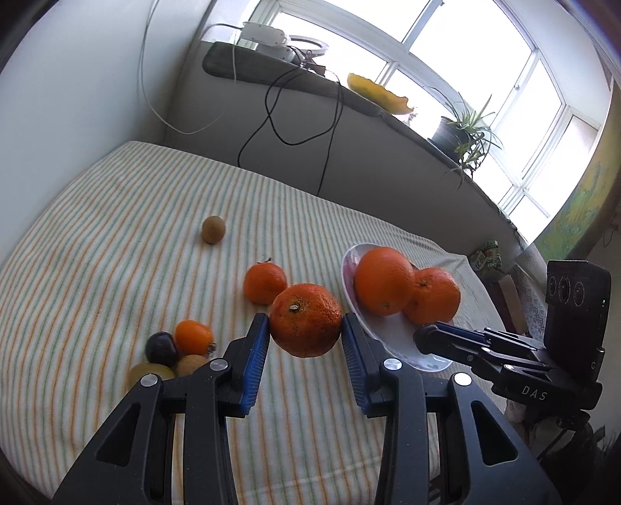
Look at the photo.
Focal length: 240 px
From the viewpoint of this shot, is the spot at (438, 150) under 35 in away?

yes

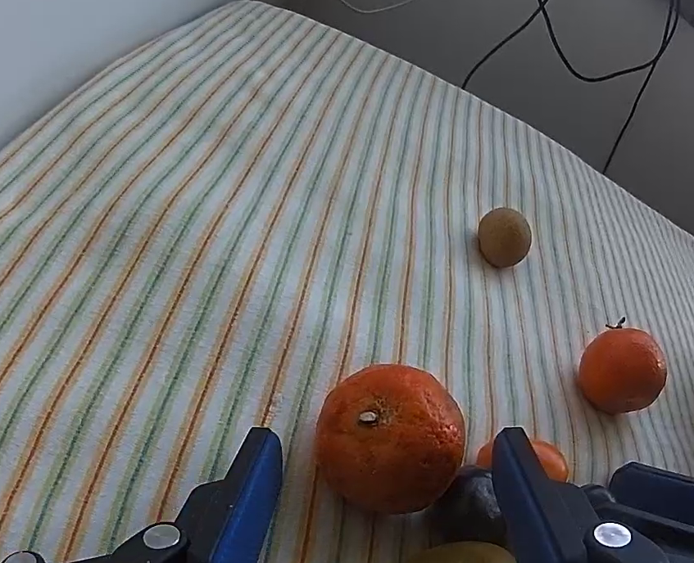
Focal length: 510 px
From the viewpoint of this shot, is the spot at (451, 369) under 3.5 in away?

no

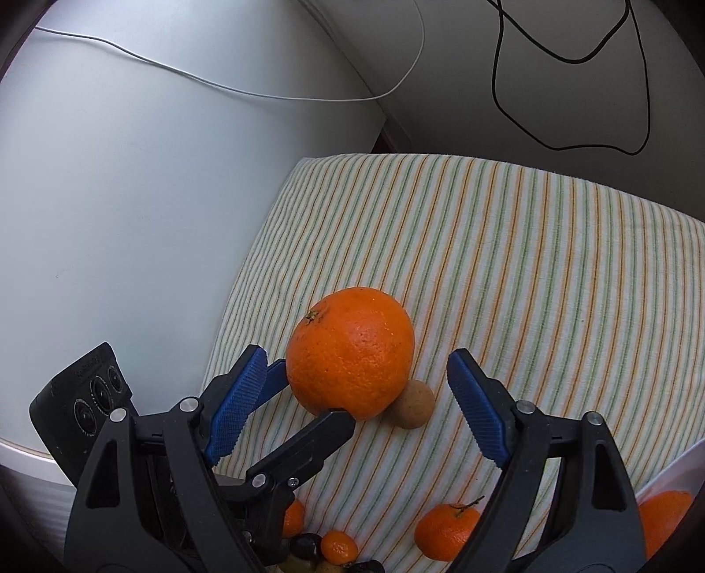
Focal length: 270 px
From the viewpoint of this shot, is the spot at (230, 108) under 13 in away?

yes

